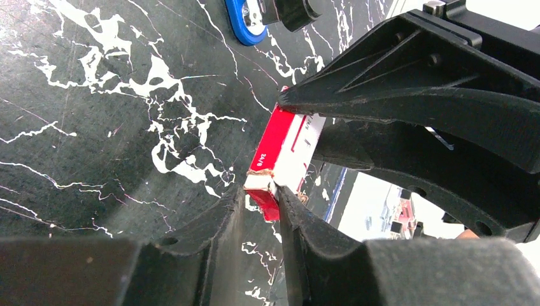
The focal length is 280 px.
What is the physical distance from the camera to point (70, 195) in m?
0.144

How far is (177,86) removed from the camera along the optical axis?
0.603 feet

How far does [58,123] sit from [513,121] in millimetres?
189

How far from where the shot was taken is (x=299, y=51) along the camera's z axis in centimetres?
28.9

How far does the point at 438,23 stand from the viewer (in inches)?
4.93

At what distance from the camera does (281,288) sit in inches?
13.25

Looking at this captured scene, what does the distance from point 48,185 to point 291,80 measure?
22.4cm

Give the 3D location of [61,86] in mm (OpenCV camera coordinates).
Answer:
(-100, -34, 134)

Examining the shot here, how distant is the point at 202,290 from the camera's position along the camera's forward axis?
0.184ft

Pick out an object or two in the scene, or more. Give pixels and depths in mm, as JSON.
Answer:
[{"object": "stapler", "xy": [250, 19], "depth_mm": 213}, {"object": "box", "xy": [283, 143], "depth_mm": 146}]

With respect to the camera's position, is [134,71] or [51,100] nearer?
[51,100]

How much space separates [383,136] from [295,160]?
59mm

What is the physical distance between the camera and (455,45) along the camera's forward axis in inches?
4.34

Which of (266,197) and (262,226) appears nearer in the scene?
(266,197)

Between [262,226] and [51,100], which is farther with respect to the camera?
[262,226]

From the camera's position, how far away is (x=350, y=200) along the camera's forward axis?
1.567 ft

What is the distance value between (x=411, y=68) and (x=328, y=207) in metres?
0.306

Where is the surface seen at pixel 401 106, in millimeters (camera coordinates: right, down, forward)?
(59, -21, 118)
